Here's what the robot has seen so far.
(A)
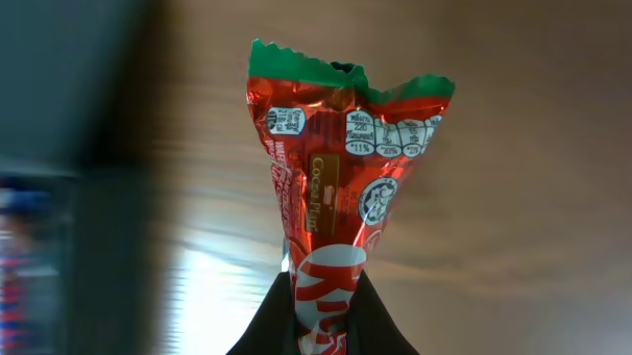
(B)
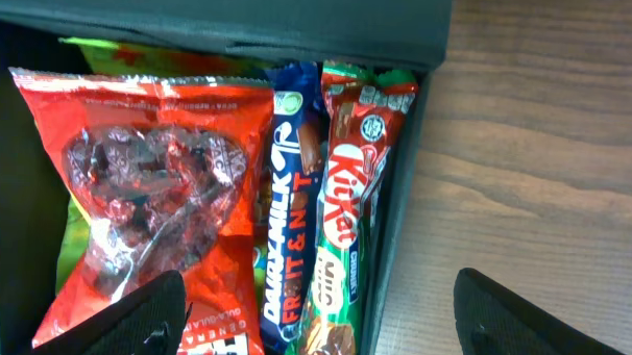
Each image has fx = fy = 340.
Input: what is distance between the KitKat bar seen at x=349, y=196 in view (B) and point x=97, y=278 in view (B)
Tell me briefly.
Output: About 0.113 meters apart.
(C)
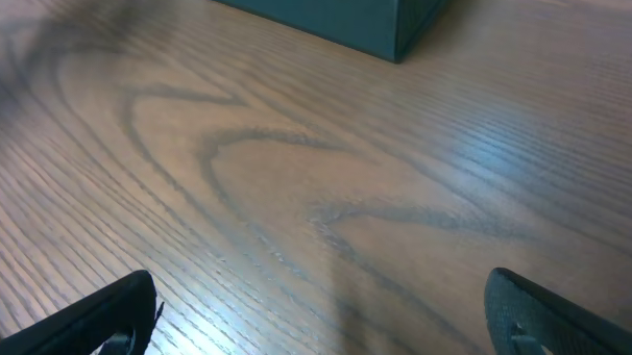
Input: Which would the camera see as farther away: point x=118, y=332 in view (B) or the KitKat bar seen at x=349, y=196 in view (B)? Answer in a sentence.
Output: That's the KitKat bar seen at x=349, y=196 in view (B).
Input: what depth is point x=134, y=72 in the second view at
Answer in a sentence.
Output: I'd estimate 0.190 meters.
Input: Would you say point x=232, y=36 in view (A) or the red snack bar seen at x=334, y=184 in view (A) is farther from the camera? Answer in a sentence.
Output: The farther one is point x=232, y=36 in view (A).
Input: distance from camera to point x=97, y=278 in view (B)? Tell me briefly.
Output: Approximately 0.144 meters.
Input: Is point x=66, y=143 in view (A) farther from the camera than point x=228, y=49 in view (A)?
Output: nope
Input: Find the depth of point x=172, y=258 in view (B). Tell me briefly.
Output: 0.150 meters or so.
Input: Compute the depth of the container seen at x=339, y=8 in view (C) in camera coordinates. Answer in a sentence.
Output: It's roughly 0.222 meters from the lens.
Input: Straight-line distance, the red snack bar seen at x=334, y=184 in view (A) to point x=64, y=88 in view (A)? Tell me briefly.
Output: 0.171 meters or so.
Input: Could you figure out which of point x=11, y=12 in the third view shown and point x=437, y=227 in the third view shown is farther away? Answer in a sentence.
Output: Point x=11, y=12 in the third view shown is deeper.
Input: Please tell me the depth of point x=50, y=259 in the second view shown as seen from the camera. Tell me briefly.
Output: Estimated at 0.200 meters.
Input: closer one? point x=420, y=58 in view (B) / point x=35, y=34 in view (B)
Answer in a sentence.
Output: It looks like point x=420, y=58 in view (B) is nearer.
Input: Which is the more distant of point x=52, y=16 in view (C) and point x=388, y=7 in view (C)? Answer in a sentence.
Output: I'd go with point x=52, y=16 in view (C).
